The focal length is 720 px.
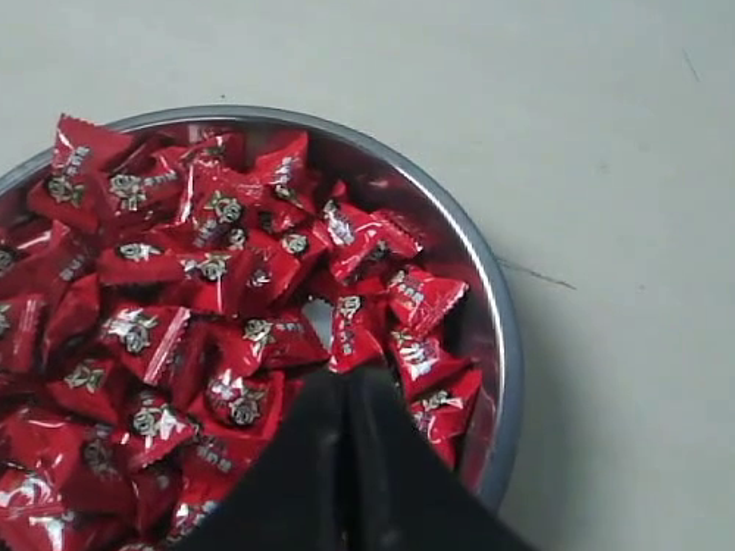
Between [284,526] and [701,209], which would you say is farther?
[701,209]

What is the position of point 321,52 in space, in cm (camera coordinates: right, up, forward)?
(-2.6, 12.5, 39.8)

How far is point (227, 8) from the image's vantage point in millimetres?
415

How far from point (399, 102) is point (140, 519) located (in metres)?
0.236

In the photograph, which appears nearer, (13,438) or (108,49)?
(13,438)

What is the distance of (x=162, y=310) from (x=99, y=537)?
0.078 m

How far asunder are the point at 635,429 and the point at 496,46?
0.222 m

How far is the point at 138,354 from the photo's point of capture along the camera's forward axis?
26.5 cm

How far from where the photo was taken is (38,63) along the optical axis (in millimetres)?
387

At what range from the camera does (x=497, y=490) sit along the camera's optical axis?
0.245 m

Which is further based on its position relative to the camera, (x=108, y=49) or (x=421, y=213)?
(x=108, y=49)

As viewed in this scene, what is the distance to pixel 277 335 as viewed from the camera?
283 mm

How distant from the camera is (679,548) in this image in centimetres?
26.9

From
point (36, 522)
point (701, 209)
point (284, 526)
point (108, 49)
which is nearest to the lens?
point (284, 526)

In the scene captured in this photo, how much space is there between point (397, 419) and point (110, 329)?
195 mm

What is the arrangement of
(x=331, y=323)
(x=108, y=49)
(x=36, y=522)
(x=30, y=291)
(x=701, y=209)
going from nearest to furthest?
(x=36, y=522) → (x=30, y=291) → (x=331, y=323) → (x=701, y=209) → (x=108, y=49)

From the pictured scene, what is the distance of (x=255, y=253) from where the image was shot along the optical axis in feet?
0.964

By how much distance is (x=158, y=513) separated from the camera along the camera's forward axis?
9.83 inches

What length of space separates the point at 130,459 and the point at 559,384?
16.7cm

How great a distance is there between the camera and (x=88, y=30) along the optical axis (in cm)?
40.2

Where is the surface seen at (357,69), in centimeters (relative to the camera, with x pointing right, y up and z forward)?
(-0.5, 11.3, 39.1)

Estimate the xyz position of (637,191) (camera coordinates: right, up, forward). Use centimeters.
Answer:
(13.0, 4.1, 35.2)

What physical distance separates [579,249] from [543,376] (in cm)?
6.8
